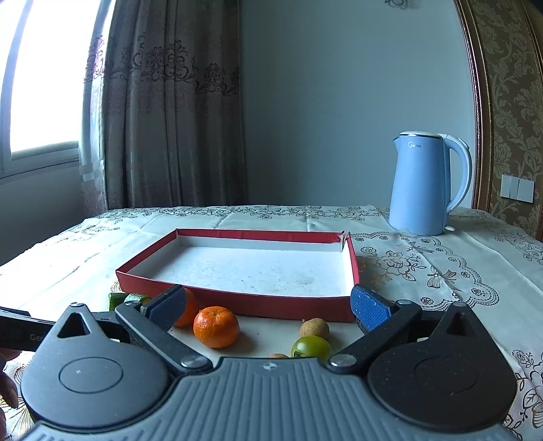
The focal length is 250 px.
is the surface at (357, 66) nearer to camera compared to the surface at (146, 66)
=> no
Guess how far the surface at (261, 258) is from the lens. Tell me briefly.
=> 41.4 cm, roughly.
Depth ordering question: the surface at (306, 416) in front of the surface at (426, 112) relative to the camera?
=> yes
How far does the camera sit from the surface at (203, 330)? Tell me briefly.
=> Roughly 21.7 cm from the viewpoint.
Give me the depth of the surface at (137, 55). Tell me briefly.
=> Close to 71.9 cm.
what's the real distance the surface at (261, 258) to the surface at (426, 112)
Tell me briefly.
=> Approximately 99.8 cm.
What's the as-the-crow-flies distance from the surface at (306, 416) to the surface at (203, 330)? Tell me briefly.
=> Looks like 19.9 cm.
